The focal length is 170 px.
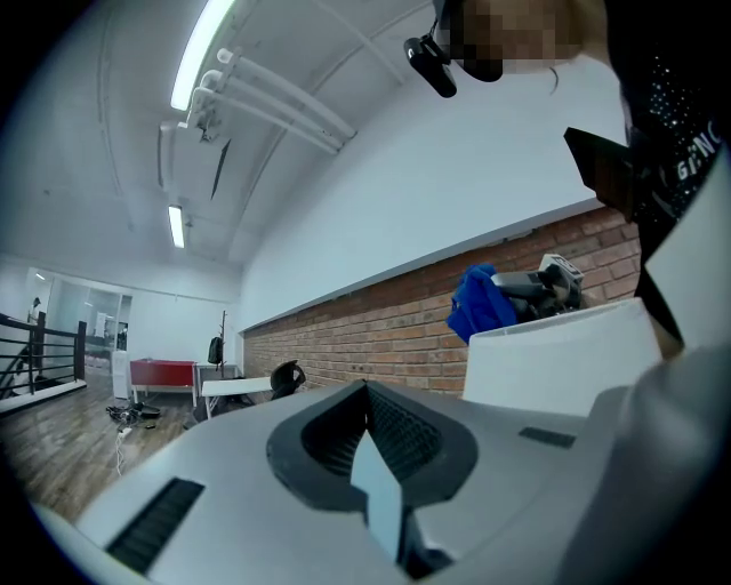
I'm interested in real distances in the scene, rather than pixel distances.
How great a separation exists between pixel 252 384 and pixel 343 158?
2.261m

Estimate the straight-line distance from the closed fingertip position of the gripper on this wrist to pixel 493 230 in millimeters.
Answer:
633

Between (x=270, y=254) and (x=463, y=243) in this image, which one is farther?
(x=270, y=254)

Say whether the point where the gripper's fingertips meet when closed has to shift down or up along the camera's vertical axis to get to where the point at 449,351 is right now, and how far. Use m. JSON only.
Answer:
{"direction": "down", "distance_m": 0.190}

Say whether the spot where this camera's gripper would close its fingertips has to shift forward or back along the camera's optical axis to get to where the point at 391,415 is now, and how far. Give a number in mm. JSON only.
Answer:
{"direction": "back", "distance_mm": 27}

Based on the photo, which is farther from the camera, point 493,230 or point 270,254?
point 270,254

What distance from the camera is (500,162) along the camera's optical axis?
0.463 meters

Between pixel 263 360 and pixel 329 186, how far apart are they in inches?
97.47

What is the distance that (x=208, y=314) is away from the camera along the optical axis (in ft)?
10.234

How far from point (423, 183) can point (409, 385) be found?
3.149ft

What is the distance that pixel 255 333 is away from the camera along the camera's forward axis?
2730mm

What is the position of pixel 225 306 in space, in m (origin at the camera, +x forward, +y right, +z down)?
(3.440, -3.292, 0.312)

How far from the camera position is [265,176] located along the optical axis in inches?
70.68

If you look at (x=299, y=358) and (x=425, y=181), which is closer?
(x=425, y=181)

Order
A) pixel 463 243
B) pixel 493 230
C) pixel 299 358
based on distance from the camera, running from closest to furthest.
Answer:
pixel 493 230
pixel 463 243
pixel 299 358

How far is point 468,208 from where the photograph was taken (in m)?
0.550

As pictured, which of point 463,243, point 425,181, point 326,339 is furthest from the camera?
point 326,339

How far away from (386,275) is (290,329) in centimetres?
131.1

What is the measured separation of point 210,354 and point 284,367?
2503 millimetres

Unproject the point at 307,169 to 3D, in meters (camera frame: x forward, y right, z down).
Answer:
(1.800, -0.697, -1.531)

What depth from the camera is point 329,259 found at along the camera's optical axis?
3.651 ft

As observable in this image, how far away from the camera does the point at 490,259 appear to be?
0.598 meters

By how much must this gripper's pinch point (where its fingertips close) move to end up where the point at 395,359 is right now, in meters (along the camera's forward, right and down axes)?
(0.723, 0.150, 0.280)

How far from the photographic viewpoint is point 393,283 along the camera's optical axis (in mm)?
910

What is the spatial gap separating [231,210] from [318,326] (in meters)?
2.612

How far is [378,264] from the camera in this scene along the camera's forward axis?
2.681 ft

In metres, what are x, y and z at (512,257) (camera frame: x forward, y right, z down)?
(0.540, 0.571, -0.140)
